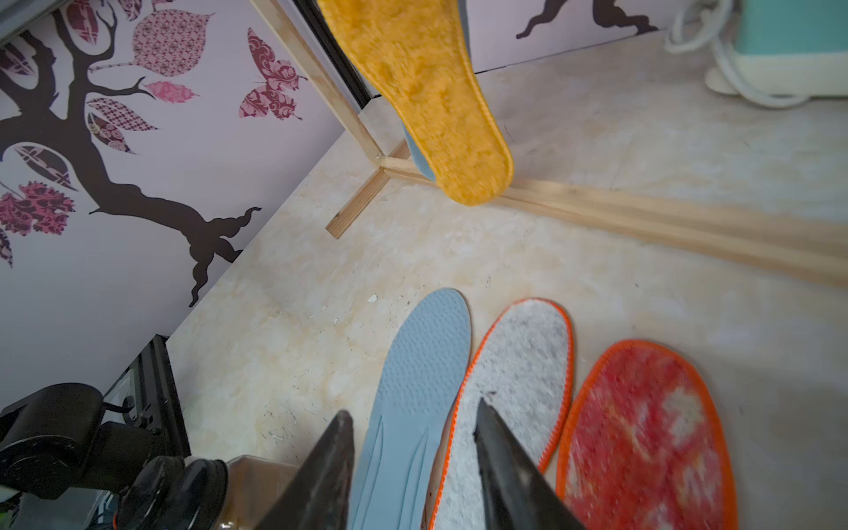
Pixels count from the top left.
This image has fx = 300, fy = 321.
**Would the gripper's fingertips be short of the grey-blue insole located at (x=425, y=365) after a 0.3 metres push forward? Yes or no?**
no

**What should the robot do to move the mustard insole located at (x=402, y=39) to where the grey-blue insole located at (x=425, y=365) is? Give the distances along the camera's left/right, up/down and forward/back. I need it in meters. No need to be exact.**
right by 0.02, then down by 0.23, then forward by 0.06

